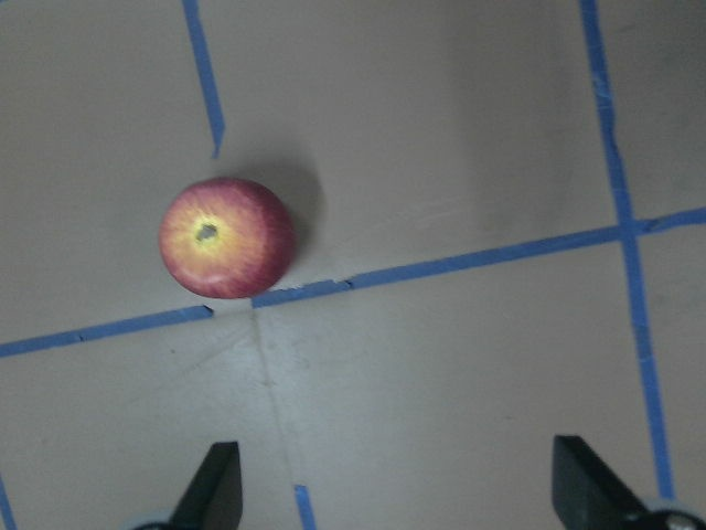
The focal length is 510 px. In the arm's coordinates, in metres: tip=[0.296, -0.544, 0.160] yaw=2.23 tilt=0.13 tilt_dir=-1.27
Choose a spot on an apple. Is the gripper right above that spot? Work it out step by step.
Apple: at (226, 231)
Spot straight below the gripper: (408, 332)
Gap right in the picture ~ -0.099 m
Gap up in the picture ~ 0.070 m
Picture right, in the arm's axes = (cos(yaw), sin(yaw)) = (cos(2.23), sin(2.23)) = (-0.612, 0.790)
Picture up, in the arm's axes = (-sin(yaw), cos(yaw)) = (-0.790, -0.612)
Move = gap right * picture right + gap up * picture up = -0.099 * (-0.612, 0.790) + 0.070 * (-0.790, -0.612) = (0.005, -0.121) m
Goal = tip + move = (0.296, -0.544) + (0.005, -0.121) = (0.301, -0.665) m
Length of the move = sqrt(0.005**2 + (-0.121)**2) = 0.121 m
Lined up (within 0.02 m)? 0.121 >= 0.02, so no
